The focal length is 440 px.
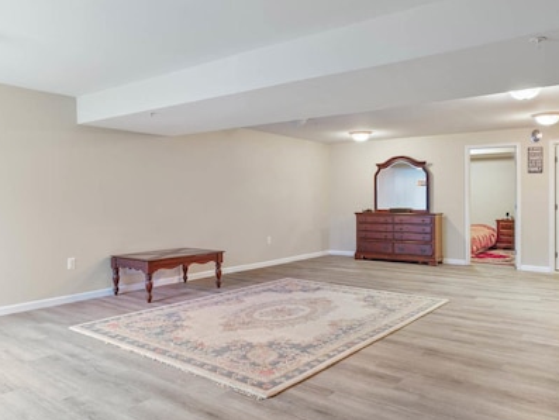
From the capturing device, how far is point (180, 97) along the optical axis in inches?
161

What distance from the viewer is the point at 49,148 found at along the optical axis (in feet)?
16.0

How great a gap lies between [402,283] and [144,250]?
3443mm

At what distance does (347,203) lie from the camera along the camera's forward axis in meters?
8.99

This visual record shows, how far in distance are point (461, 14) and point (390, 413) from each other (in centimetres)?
234

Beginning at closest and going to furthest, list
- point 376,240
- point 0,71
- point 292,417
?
point 292,417, point 0,71, point 376,240

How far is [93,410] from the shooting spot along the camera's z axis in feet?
7.87

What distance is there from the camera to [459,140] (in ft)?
25.0

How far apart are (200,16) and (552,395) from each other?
3170mm

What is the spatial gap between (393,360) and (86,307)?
3327mm

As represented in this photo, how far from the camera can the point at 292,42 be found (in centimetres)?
337

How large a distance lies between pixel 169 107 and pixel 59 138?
5.12 ft

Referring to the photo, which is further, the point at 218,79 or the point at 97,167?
the point at 97,167

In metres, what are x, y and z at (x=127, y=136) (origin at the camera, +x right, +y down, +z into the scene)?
(-1.93, -0.93, 5.64)

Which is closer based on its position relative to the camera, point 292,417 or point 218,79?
point 292,417

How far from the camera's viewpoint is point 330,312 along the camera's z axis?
14.2 ft

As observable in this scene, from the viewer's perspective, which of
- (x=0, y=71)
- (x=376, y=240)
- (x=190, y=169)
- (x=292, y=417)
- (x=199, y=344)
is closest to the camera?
(x=292, y=417)

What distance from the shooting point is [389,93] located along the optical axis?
12.4 feet

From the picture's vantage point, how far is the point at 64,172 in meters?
4.99

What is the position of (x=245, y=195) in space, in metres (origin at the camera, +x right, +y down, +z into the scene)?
(-0.55, -0.24, 7.28)

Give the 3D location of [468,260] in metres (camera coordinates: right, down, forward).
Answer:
(3.27, 0.87, 7.57)

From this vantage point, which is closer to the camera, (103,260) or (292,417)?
(292,417)

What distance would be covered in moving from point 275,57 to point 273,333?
7.34ft
